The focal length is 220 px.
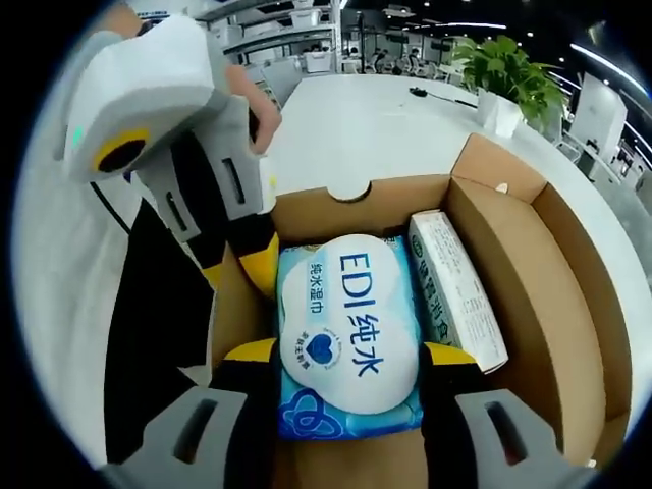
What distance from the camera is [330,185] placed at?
0.928 feet

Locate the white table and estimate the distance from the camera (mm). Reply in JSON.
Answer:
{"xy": [367, 122], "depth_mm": 437}

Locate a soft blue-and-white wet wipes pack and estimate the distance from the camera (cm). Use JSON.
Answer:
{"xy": [351, 326], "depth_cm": 10.9}

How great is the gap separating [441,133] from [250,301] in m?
0.503

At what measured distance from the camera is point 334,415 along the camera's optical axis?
0.282 feet

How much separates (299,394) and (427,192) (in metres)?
0.153

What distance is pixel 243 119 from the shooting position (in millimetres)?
83

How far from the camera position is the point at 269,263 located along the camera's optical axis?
126mm

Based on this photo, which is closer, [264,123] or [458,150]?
[264,123]

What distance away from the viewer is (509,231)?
113mm

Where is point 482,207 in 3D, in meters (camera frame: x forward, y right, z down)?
(0.120, 0.093, -0.028)

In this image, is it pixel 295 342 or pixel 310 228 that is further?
pixel 310 228

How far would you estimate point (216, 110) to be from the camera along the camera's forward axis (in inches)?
2.81

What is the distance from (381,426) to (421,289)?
9.5cm

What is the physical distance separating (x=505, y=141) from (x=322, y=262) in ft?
2.172

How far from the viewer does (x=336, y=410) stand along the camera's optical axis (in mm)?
87

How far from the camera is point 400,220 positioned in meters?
0.158

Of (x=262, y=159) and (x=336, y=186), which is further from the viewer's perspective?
(x=336, y=186)

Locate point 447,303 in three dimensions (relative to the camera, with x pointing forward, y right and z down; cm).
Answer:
(11.0, 6.0, 3.0)

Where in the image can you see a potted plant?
[504, 66]

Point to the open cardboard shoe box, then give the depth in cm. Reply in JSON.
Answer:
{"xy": [509, 234], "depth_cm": 11.0}
